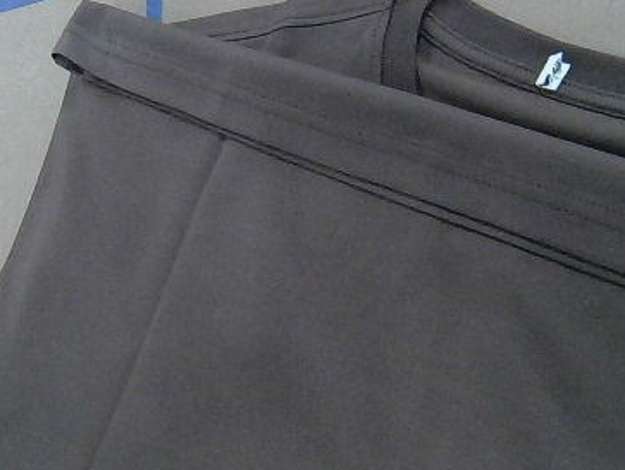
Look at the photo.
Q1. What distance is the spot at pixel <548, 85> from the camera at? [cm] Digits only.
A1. 33

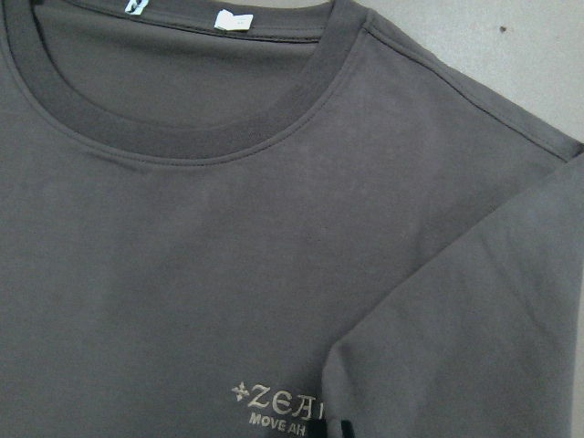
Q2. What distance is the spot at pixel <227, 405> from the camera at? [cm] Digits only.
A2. 19

